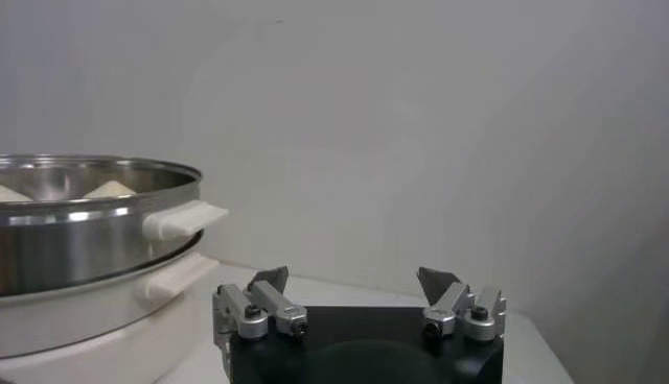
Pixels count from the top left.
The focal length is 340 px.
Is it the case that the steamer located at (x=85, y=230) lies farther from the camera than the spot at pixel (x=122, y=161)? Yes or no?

No

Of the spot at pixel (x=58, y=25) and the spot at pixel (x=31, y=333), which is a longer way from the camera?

It would be the spot at pixel (x=58, y=25).

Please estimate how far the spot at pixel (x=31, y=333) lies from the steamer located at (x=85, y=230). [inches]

3.6 in

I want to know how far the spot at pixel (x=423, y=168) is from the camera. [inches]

The spot at pixel (x=423, y=168) sits about 23.0 in away.

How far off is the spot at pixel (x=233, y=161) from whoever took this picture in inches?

25.9 in from the camera.

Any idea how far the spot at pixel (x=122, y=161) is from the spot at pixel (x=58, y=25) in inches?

Close to 16.6 in.

